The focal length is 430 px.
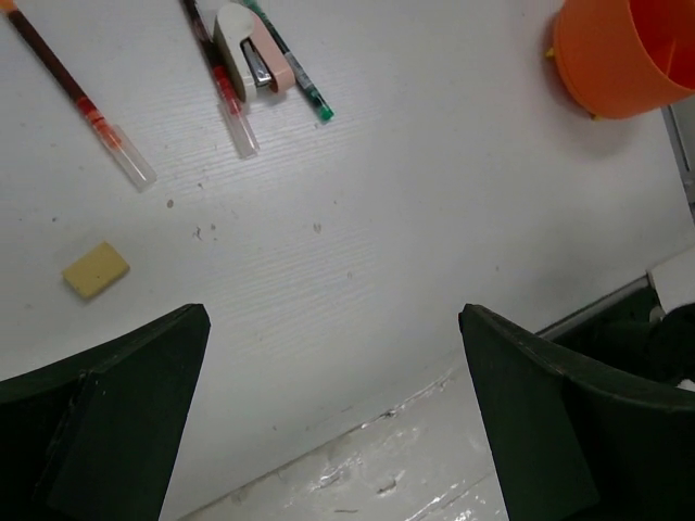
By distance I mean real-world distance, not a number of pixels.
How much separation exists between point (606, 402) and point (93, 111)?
0.32 m

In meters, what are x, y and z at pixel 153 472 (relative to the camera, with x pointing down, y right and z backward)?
(0.054, -0.051, -0.110)

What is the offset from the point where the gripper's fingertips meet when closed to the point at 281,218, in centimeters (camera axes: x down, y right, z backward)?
(-5.3, -4.7, -17.5)

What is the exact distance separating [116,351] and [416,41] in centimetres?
37.8

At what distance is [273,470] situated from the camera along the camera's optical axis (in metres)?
0.31

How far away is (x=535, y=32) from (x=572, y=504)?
1.592 ft

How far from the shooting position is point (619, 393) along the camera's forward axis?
0.07m

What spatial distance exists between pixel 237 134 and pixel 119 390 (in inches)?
10.17

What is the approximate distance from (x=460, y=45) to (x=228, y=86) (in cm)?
22.8

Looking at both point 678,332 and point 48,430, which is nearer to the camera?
point 48,430

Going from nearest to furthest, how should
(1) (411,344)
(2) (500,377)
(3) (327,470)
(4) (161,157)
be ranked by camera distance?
(2) (500,377) → (4) (161,157) → (3) (327,470) → (1) (411,344)

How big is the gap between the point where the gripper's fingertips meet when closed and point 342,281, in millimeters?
191

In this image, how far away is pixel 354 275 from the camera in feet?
1.13

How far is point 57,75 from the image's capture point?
0.27 meters

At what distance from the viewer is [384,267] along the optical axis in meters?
0.35

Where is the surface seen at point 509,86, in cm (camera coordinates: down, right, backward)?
(-17.9, 15.8, -41.9)

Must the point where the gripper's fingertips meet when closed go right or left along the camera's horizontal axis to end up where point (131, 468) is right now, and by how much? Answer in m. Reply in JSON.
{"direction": "left", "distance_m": 0.046}

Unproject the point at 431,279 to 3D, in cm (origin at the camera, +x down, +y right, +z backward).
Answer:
(1.1, 7.1, -37.1)

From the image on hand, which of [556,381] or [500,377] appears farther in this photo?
[500,377]

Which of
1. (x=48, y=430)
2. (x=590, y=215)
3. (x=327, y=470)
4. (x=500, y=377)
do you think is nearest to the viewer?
(x=48, y=430)

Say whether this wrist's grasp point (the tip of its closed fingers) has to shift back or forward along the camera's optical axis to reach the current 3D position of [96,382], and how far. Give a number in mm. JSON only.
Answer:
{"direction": "back", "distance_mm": 65}

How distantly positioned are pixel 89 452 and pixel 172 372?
0.04m

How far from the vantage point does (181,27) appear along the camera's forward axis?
1.004ft

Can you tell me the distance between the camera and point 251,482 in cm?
30.3

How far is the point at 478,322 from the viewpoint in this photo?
5.25 inches

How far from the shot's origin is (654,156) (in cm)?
49.7

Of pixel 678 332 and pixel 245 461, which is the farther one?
pixel 678 332
